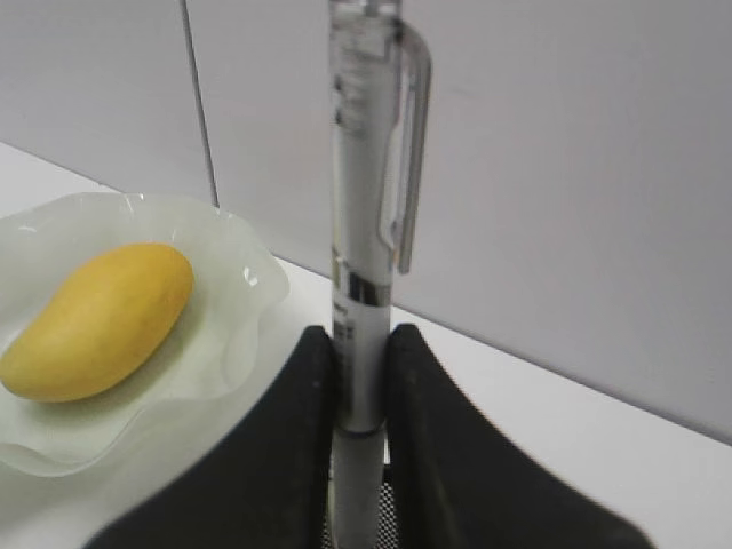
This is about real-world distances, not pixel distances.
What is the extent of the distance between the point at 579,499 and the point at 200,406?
228 millimetres

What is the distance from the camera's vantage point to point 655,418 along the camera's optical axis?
30.1 cm

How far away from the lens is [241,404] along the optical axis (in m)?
0.297

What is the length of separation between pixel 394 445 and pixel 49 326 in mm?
248

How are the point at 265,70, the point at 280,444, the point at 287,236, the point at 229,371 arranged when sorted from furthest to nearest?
the point at 287,236
the point at 265,70
the point at 229,371
the point at 280,444

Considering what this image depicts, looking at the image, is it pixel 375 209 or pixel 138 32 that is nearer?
pixel 375 209

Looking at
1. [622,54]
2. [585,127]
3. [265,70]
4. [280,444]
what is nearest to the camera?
[280,444]

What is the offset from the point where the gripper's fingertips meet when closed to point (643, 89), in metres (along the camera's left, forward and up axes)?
(-0.113, 0.108, 0.092)

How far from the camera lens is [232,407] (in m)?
0.289

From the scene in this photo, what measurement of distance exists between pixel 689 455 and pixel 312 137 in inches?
10.43

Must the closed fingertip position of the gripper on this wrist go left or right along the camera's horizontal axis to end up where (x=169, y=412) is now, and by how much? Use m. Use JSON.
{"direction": "left", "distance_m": 0.090}

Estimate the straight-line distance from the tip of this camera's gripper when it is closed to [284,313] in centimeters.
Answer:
25.5

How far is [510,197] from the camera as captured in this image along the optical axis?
287 millimetres

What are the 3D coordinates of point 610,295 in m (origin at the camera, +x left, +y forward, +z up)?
(-0.122, 0.286, -0.021)

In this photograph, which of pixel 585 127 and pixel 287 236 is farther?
pixel 287 236

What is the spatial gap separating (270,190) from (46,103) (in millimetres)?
244

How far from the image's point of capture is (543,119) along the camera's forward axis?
258mm

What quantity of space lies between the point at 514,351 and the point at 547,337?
0.025 m

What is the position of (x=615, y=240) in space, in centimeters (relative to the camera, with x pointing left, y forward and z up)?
(-11.8, 26.9, 0.6)

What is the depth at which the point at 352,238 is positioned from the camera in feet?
0.296

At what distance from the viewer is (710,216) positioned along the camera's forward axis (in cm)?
24.0

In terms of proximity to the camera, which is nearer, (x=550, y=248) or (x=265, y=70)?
(x=550, y=248)

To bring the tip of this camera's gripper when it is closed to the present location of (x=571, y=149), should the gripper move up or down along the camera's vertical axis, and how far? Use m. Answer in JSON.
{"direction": "up", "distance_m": 0.073}

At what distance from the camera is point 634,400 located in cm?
31.0

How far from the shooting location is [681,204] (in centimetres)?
24.4

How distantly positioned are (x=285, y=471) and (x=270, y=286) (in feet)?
0.897

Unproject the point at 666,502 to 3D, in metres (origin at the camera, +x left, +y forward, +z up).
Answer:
(-0.137, 0.260, -0.115)
